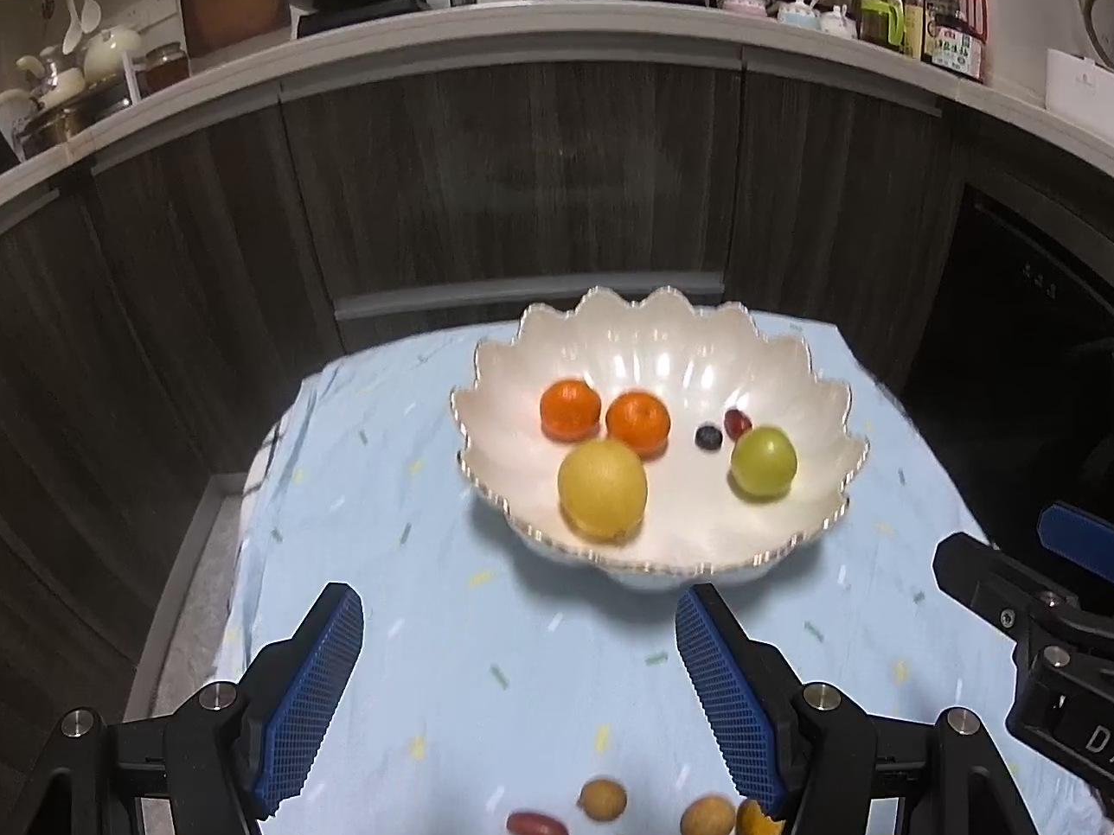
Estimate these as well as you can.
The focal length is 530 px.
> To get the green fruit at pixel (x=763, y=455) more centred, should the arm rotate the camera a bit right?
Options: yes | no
yes
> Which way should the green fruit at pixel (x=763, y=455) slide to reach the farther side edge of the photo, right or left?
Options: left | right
left
